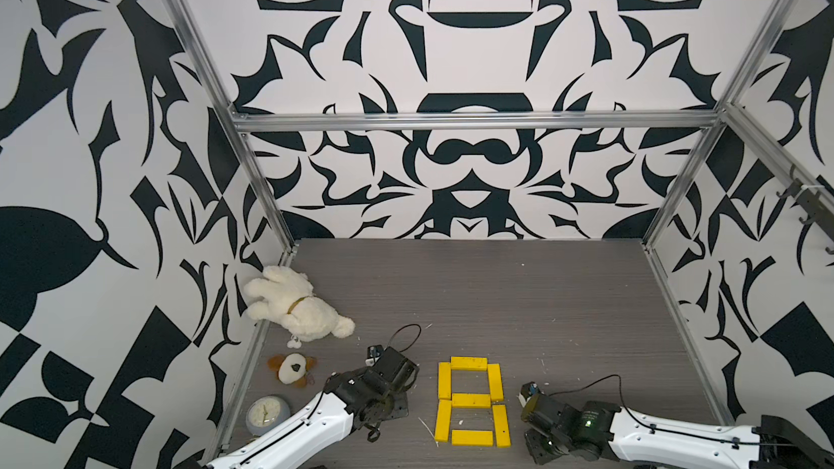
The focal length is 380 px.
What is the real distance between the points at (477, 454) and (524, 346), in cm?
29.7
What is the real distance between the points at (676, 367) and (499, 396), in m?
0.467
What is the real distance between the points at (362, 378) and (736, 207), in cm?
93.2
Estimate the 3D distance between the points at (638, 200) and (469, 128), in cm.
57.4
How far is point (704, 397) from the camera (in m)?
0.921
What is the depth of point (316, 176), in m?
1.076
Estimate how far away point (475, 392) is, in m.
0.930
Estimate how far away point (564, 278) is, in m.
1.190
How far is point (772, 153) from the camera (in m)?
0.772
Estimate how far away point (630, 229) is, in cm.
125.2
